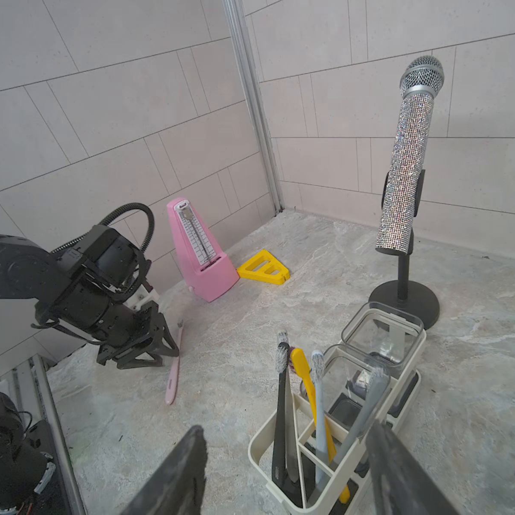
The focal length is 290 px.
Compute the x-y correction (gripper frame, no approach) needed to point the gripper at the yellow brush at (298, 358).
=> 0.8 cm to the right and 8.3 cm down
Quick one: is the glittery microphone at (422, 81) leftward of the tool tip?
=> no
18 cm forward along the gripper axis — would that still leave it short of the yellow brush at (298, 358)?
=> no
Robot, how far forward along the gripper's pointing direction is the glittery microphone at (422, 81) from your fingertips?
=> 34.8 cm
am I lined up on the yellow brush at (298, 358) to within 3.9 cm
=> no
